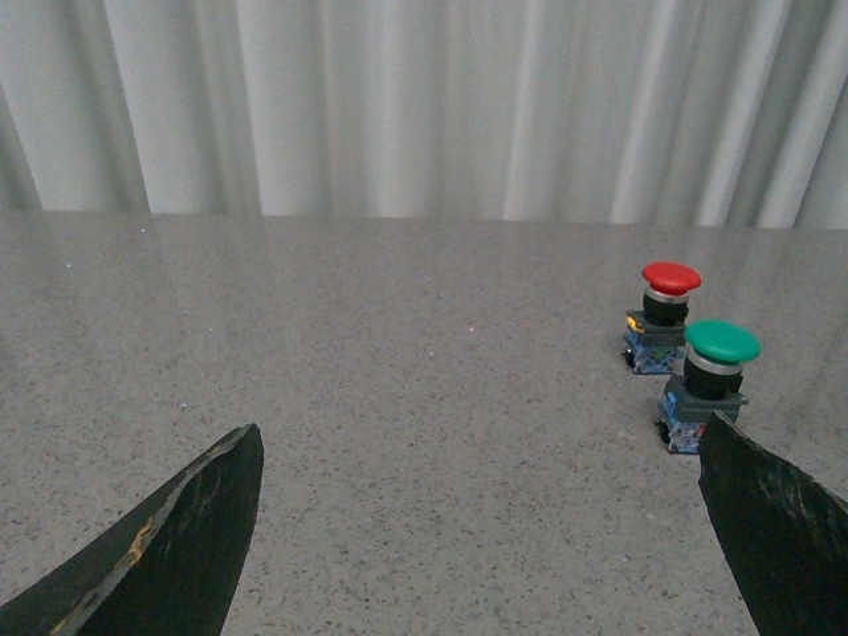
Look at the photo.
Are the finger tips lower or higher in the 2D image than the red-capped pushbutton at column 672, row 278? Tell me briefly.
In the 2D image, the finger tips appear lower than the red-capped pushbutton at column 672, row 278.
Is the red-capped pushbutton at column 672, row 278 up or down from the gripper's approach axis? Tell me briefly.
It's down in the gripper's frame.
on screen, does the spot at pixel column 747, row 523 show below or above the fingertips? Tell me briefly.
In the 2D image, the spot at pixel column 747, row 523 is below the fingertips.
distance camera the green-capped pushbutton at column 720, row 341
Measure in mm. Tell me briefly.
Looks like 281 mm.
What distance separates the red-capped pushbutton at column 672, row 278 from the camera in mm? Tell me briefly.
Close to 352 mm.
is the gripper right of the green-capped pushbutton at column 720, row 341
no
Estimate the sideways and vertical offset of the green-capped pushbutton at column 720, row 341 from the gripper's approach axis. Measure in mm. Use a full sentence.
Move the gripper 150 mm to the right and 78 mm down.
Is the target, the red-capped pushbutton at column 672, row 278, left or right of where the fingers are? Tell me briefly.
Should be right.
